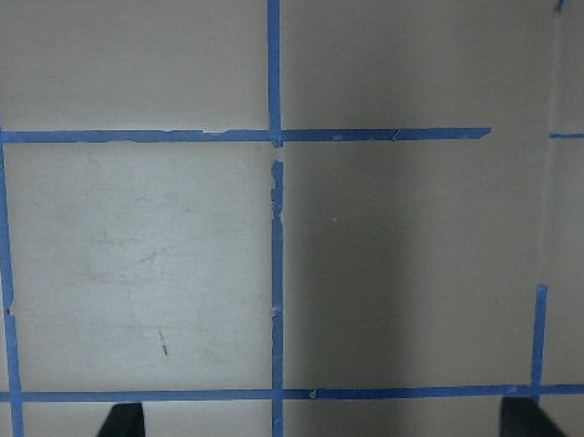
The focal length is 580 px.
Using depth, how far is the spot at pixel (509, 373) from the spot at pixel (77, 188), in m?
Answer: It's about 0.428 m.
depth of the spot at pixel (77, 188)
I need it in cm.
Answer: It's about 50.0 cm away.
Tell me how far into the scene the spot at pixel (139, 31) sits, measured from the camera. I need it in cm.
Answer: The camera is 47.8 cm from the spot at pixel (139, 31).
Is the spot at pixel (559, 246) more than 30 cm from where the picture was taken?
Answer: yep
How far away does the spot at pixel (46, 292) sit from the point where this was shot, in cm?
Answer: I'd say 51.5 cm.
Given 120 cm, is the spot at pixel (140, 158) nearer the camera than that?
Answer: yep
